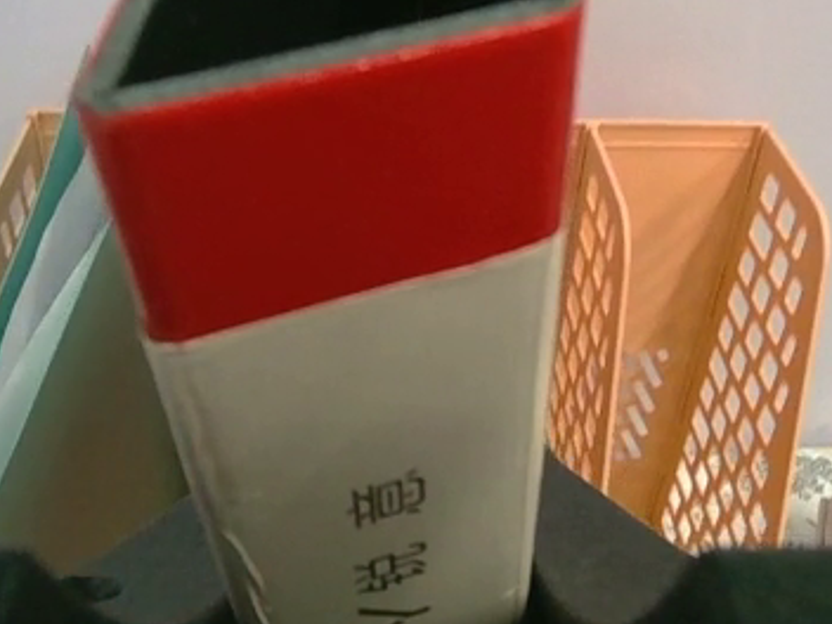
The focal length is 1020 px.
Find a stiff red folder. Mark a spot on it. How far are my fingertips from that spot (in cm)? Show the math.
Where the fingertips would meet: at (408, 392), depth: about 14.9 cm
Stiff red folder: at (325, 86), depth: about 4.7 cm
Ahead = object depth - fingertip depth = 4.7 - 14.9 = -10.2 cm
Right of the fingertips: about -0.2 cm
Down from the fingertips: about -2.7 cm
Total distance = sqrt(ahead^2 + right^2 + down^2) = sqrt((-10.2)^2 + (-0.2)^2 + (-2.7)^2) = 10.6 cm
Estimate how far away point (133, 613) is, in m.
0.04
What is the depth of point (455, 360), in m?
0.06
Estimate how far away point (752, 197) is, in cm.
45.5
